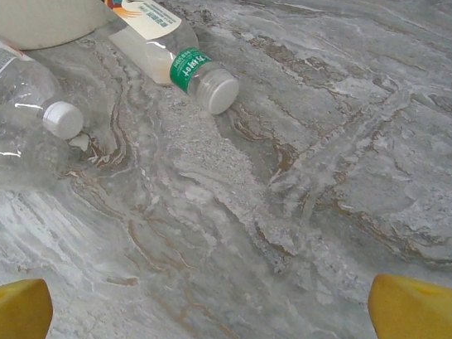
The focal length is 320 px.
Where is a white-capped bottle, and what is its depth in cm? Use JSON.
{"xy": [153, 37], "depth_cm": 30.5}
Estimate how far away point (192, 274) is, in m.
0.244
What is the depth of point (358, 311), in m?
0.224
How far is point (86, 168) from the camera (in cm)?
30.2
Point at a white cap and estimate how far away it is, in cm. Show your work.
Position in the image: (63, 117)
Opposite edges: (53, 132), (73, 106)
Apparent size = sqrt((73 - 53)**2 + (132 - 106)**2) = 33 px
True size ~ 2.9 cm
Distance = focal length * true size / apparent size = 320 * 2.9 / 33 = 28.1 cm
